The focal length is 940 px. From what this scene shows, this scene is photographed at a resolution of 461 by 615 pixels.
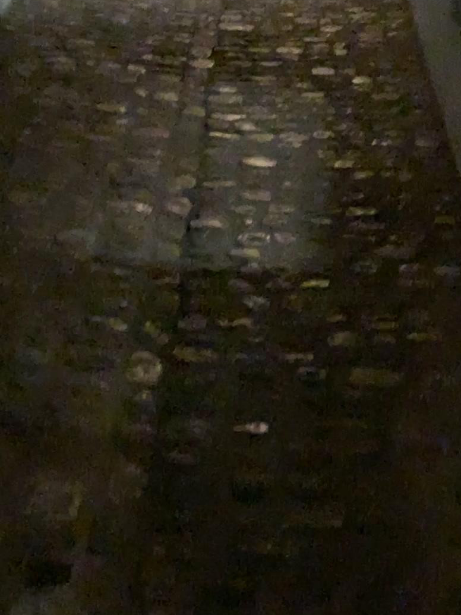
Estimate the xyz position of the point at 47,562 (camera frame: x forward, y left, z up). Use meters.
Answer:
(1.59, 0.31, -0.43)

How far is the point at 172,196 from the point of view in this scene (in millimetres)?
2710

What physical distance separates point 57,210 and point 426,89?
156 centimetres

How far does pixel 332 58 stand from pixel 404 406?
7.17 ft

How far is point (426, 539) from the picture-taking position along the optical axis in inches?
64.4

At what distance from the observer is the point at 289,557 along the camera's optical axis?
160cm

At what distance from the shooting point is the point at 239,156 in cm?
295

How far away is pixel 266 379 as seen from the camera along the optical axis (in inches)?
79.5

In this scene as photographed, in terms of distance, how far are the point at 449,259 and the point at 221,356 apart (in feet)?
2.35

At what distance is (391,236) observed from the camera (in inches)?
99.6

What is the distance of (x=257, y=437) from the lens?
73.2 inches

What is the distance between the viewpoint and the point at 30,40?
3754mm

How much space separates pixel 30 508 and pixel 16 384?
36 centimetres

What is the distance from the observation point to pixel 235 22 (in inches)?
163

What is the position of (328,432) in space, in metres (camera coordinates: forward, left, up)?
(1.87, -0.20, -0.25)

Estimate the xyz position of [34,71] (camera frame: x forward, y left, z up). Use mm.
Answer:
(3465, 707, 851)
